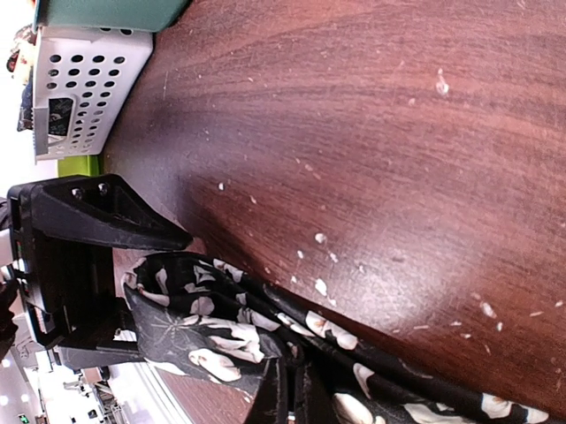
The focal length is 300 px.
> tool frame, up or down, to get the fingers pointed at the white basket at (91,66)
up
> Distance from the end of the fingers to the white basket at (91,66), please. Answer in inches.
8.5 inches
